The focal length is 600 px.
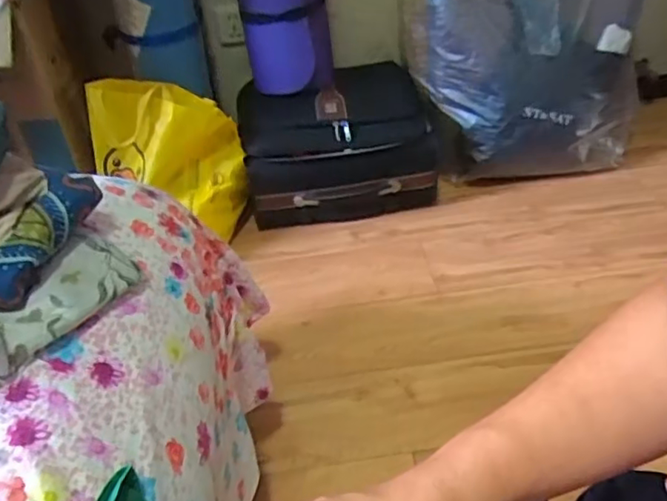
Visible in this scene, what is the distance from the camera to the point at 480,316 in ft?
3.801

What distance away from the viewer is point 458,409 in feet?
3.300

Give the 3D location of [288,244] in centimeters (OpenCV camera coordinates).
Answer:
(-10.3, -1.3, 137.4)

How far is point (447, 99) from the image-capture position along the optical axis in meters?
1.458

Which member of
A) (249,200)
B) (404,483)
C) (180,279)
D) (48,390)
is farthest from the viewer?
(249,200)

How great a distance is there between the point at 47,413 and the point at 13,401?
2.9cm

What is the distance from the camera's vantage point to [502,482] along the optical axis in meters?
0.308

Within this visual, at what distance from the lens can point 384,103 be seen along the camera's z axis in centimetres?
140.5

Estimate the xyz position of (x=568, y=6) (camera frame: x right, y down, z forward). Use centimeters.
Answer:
(52.3, -54.5, 132.8)

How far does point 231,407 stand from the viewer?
2.438 ft

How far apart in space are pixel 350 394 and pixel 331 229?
1.592 feet

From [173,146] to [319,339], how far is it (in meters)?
0.507

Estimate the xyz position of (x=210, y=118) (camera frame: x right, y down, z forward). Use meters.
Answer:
(-0.262, -0.281, 1.271)

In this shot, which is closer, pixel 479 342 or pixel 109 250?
pixel 109 250

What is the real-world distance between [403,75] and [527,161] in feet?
1.277

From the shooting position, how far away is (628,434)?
0.342m

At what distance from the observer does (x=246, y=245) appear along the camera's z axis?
1.404 metres

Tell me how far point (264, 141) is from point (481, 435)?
1064 millimetres

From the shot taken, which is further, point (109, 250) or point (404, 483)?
point (109, 250)

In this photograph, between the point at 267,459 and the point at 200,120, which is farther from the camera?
the point at 200,120

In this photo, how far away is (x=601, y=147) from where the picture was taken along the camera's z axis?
57.97 inches

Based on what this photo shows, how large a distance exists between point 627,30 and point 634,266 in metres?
0.545

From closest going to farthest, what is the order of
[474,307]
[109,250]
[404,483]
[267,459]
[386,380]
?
[404,483] < [109,250] < [267,459] < [386,380] < [474,307]
